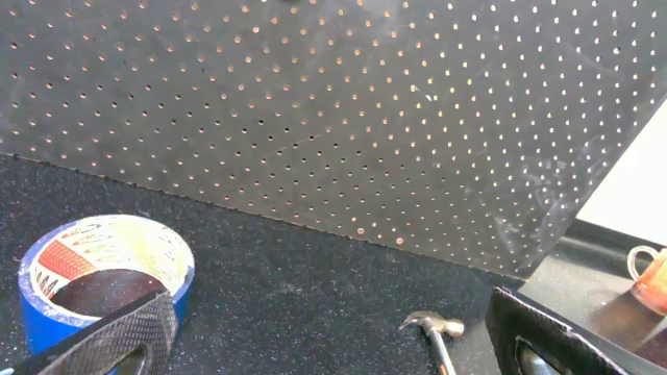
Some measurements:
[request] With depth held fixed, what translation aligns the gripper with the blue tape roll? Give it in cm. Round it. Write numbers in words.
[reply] Left by fourteen centimetres; down by seven centimetres
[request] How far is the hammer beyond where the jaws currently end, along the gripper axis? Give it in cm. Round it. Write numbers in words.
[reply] Fourteen centimetres
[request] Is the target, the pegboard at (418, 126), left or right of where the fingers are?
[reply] Right
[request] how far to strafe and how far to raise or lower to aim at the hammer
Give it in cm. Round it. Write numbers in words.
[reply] Right by nine centimetres; down by eighteen centimetres
